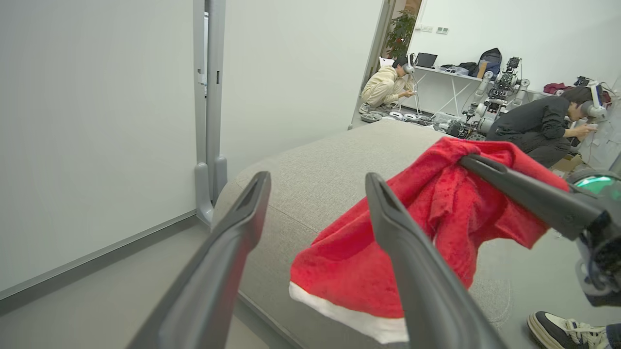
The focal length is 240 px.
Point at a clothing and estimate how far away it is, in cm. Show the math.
Position in the image: (384, 85)
Endpoints: (377, 72), (395, 100)
Size in the image = √((395 - 377)² + (100 - 72)²) = 33 px
Real size ≈ 48.7 cm
Distance from the camera = focal length · real size / size in the image = 240 · 48.7 / 33 = 354.2 cm
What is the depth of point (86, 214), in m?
0.498
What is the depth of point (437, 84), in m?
3.753
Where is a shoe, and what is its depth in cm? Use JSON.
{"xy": [559, 333], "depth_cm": 57.8}
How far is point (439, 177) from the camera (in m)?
0.171
